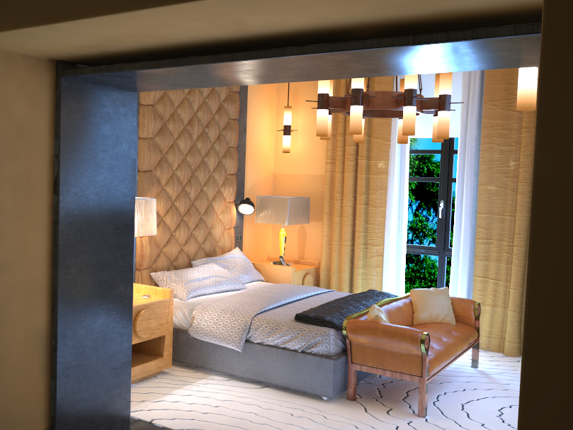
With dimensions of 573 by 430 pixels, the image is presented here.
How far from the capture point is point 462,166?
639cm

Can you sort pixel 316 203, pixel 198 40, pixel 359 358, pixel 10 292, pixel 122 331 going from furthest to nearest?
pixel 316 203, pixel 359 358, pixel 122 331, pixel 10 292, pixel 198 40

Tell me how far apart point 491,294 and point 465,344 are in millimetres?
1219

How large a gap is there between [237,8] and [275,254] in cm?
554

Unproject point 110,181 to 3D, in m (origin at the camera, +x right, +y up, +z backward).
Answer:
(-1.03, 0.20, -3.64)

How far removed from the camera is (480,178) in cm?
625

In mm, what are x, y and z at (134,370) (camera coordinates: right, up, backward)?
(-1150, -1177, -4689)

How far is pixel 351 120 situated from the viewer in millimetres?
4454

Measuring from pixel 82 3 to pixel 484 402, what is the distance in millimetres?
3925

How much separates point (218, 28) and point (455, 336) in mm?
3576

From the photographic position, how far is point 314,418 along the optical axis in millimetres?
4249

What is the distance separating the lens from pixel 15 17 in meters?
2.61

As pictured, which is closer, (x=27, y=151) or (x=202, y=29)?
(x=202, y=29)

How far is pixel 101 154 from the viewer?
3.56 m

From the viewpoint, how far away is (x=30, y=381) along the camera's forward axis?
3270mm

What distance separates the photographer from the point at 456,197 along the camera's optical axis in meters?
6.42

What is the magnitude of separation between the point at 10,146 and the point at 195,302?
2.63 metres

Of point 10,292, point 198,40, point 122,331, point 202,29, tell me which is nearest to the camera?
point 202,29

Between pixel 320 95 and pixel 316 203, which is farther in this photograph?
pixel 316 203

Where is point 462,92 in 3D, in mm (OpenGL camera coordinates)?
(1757, 1223, -6365)

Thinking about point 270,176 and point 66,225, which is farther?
point 270,176

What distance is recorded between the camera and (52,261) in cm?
335

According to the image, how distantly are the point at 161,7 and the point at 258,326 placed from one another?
309cm
